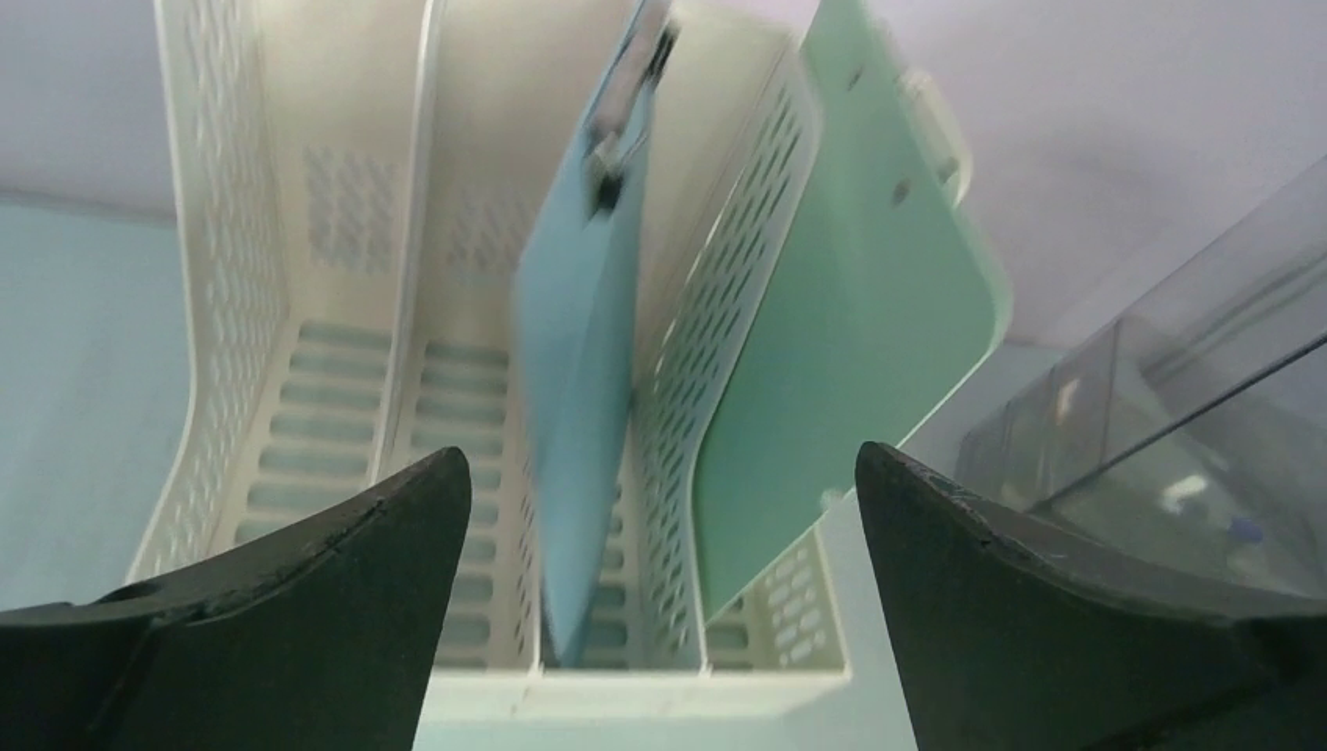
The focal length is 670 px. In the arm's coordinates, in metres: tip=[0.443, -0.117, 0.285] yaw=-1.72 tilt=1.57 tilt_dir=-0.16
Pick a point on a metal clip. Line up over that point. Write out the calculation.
Metal clip: at (642, 58)
Where the gripper would land: (513, 687)
Offset right in the image ≈ -0.014 m, after correcting for the viewing angle (in raw pixels, the point is right of the landing spot)
Offset up in the image ≈ 0.126 m
Image right, in the arm's axes = (cos(yaw), sin(yaw)) = (cos(-1.72), sin(-1.72)) = (-0.149, -0.989)
Image up, in the arm's axes = (-sin(yaw), cos(yaw)) = (0.989, -0.149)
Move = offset right × image right + offset up × image up = -0.014 × (-0.149, -0.989) + 0.126 × (0.989, -0.149) = (0.127, -0.005) m
New position = tip + move = (0.443, -0.117) + (0.127, -0.005) = (0.570, -0.122) m
Length of the move = √(0.127² + (-0.005)²) = 0.127 m
Lined up before the move (within 0.02 m)? 0.127 ≥ 0.02, so no
